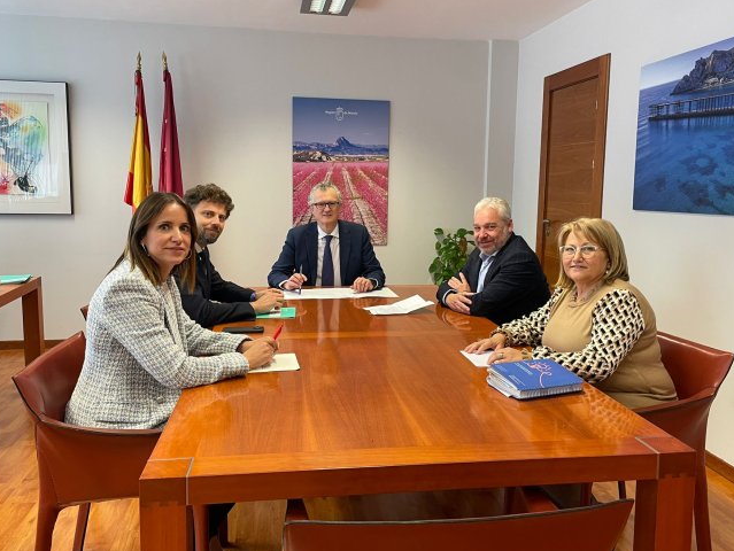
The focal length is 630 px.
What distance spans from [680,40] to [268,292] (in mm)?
2542

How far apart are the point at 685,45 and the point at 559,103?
1400mm

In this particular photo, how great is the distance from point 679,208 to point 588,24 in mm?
1643

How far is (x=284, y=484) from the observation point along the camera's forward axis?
1.19m

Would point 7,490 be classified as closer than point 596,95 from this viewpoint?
Yes

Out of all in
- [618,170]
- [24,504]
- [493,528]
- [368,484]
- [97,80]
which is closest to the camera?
[493,528]

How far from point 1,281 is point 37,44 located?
2.06m

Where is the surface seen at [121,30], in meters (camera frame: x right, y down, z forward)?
(-1.92, -1.92, 4.93)

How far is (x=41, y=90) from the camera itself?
4.88m

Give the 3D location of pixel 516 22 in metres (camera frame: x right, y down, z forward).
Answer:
(1.14, -1.93, 4.71)

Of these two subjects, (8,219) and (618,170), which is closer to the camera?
(618,170)

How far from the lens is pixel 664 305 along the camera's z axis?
3417mm

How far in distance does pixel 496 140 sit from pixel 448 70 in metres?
0.73

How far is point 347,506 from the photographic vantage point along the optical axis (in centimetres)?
268

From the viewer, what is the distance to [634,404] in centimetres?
194

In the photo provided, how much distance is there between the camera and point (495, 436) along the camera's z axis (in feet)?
4.46

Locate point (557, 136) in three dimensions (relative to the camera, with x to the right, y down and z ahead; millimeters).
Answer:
(1434, -1049, 4653)

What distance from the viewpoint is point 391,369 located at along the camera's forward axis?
1.88 metres

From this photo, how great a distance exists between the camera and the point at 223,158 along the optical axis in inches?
205

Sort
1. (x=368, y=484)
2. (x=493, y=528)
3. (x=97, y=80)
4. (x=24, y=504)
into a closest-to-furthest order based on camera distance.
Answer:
(x=493, y=528)
(x=368, y=484)
(x=24, y=504)
(x=97, y=80)

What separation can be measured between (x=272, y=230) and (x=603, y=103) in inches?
110

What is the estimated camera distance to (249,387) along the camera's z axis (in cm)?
171

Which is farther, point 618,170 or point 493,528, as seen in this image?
point 618,170
